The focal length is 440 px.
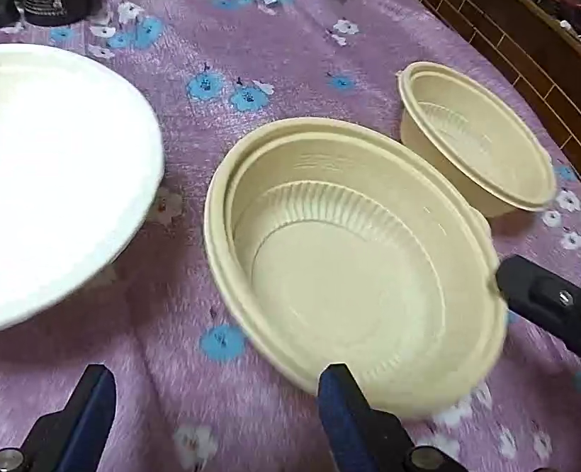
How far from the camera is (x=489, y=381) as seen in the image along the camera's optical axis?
0.726 feet

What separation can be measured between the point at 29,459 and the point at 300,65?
33.7 centimetres

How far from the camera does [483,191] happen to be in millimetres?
262

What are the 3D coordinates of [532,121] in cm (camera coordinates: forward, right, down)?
(40.8, 26.6, -12.4)

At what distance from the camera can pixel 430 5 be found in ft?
3.948

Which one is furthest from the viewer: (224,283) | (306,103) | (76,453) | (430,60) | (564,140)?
(564,140)

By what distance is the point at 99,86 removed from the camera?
0.561ft

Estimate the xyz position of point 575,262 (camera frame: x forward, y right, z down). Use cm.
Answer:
(31.8, 25.0, 1.9)

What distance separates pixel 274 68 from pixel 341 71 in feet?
0.220

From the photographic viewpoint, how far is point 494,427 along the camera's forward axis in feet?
0.667

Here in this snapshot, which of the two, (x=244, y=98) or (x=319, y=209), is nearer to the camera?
(x=319, y=209)

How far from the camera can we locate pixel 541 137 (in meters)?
0.395

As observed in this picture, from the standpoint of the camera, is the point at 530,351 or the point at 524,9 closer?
the point at 530,351

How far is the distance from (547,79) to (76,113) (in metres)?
1.051

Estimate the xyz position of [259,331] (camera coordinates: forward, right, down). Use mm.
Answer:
(142, -10, 32)

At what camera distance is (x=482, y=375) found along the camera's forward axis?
0.164 meters

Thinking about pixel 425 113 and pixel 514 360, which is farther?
pixel 425 113

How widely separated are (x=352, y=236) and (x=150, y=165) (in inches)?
4.73

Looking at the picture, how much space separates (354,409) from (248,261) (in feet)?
0.378

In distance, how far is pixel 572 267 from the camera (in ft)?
1.039

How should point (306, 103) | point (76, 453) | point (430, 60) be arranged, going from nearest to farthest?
point (76, 453), point (306, 103), point (430, 60)

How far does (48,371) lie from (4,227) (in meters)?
0.073

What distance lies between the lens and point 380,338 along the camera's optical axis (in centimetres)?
20.2
